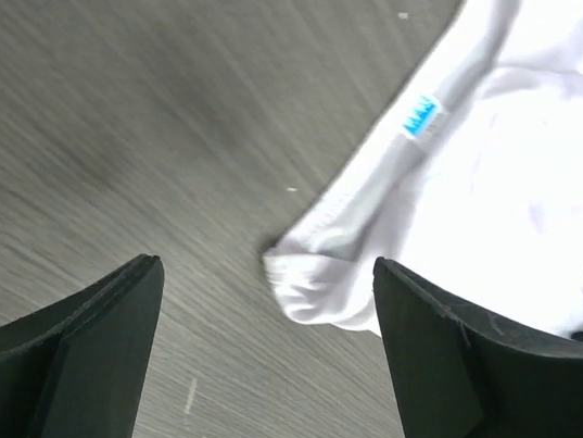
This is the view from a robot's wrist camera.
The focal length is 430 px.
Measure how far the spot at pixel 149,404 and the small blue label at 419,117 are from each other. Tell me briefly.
The distance is about 21.0cm.
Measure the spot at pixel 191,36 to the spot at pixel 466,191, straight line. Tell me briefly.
My estimate is 19.1cm.
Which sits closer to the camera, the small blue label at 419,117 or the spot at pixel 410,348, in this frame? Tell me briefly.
The spot at pixel 410,348, it seems.
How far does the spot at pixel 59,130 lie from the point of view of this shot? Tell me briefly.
It's roughly 15.5cm from the lens.
